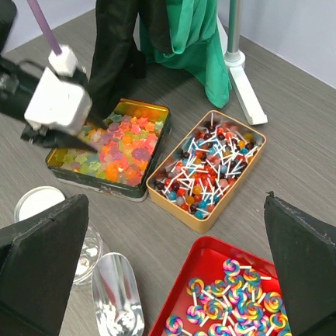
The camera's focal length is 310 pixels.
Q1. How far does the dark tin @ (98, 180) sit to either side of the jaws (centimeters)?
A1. 12.8 left

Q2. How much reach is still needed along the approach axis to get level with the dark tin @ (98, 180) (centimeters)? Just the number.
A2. 21.0

